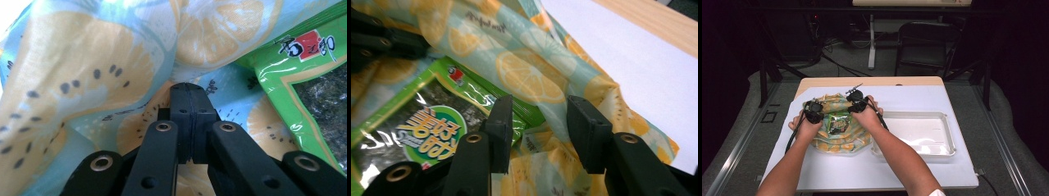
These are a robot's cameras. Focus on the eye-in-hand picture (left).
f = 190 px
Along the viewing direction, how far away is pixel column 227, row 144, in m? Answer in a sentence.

The z-distance from the camera to pixel column 227, row 144 is 0.064 meters.

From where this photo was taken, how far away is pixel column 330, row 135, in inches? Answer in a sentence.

The range from the camera to pixel column 330, row 135 is 3.0 inches.

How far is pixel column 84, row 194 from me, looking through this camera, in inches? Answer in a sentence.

The estimated depth of pixel column 84, row 194 from the camera is 1.9 inches.

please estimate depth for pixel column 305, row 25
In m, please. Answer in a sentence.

Pixel column 305, row 25 sits 0.082 meters from the camera.

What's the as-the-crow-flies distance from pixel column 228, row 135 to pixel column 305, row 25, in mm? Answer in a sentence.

The segment joining pixel column 228, row 135 and pixel column 305, row 25 has a length of 62 millimeters.

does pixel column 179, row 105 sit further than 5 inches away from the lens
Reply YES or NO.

NO

